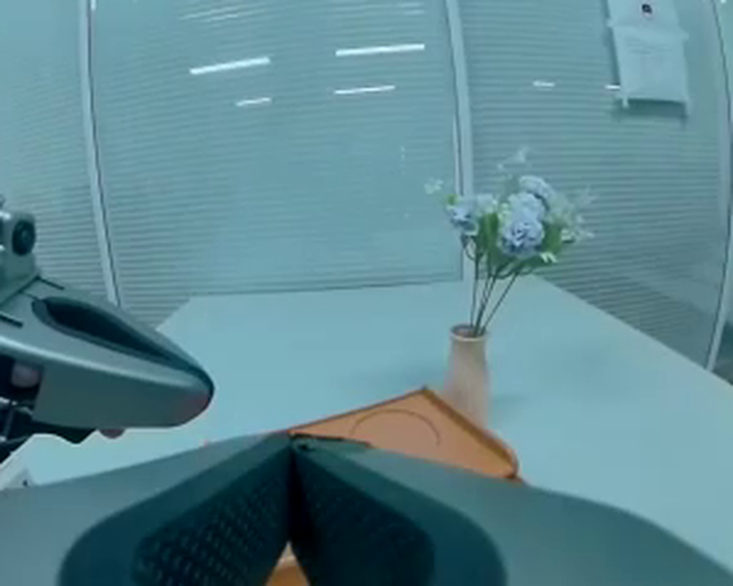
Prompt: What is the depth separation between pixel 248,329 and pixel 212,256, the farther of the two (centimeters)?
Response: 24.4 centimetres.

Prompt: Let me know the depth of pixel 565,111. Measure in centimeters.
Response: 102.0 centimetres.

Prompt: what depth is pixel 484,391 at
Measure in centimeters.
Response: 44.4 centimetres.

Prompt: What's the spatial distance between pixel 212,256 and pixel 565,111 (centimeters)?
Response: 116.7 centimetres.

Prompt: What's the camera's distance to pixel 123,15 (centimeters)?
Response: 79.5 centimetres.

